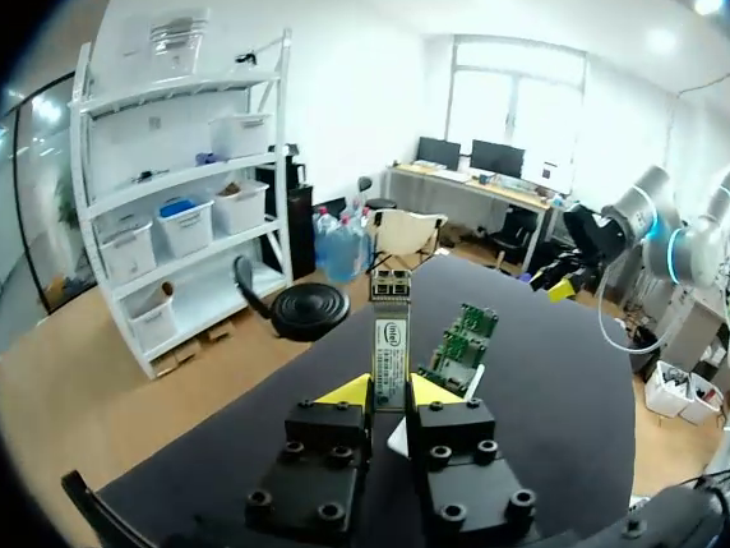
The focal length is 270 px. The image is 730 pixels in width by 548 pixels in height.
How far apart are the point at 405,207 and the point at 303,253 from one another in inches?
71.99

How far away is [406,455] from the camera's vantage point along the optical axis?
0.315 meters

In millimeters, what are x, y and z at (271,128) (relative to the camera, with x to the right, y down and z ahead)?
(-624, -932, 1479)

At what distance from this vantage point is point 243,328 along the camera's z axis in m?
1.585

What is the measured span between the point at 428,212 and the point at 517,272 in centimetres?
154.7

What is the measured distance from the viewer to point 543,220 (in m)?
1.941

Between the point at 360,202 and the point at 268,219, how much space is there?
1.366 meters

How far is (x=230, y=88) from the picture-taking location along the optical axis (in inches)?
50.94

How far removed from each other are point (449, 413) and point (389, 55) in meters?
3.260

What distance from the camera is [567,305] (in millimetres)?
628

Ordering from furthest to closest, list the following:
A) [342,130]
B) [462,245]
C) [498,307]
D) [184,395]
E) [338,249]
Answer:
[462,245], [342,130], [338,249], [184,395], [498,307]

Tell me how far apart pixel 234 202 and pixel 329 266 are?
3.340 feet

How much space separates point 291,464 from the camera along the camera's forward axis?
62 millimetres

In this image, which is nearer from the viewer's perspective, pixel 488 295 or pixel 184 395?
pixel 488 295

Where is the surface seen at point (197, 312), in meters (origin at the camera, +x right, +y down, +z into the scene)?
(-1.053, 0.233, 1.430)

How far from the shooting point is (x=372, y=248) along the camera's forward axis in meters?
1.810

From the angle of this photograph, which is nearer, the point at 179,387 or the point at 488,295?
the point at 488,295

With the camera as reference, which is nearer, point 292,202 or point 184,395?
point 184,395

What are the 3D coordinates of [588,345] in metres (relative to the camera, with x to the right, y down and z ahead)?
(0.552, 0.180, 0.478)

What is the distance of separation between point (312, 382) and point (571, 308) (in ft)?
2.382

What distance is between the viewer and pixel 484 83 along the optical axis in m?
2.416

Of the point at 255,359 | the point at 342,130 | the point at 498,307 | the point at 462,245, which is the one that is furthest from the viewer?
the point at 462,245

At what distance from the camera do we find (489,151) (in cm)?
245.3
